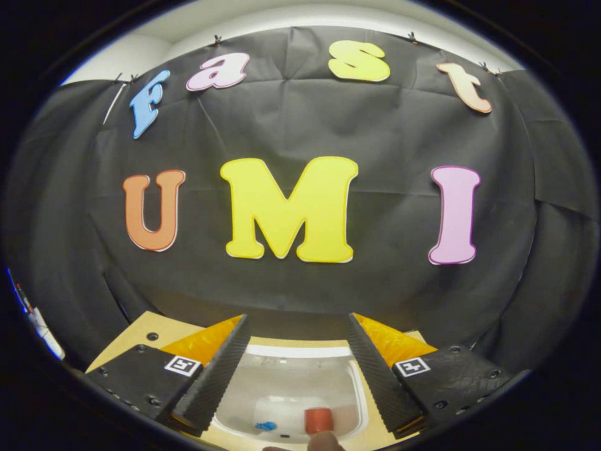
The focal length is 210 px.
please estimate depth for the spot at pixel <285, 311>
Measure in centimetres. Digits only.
51.1
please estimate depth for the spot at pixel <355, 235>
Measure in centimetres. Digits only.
46.6
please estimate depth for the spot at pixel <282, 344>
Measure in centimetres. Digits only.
53.9
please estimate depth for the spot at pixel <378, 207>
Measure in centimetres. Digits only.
45.1
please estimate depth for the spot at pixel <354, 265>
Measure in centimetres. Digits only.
47.6
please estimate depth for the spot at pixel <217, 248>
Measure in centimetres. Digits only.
50.3
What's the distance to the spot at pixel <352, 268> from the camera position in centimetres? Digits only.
47.7
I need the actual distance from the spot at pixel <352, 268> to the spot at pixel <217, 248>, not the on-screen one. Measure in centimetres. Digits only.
35.9
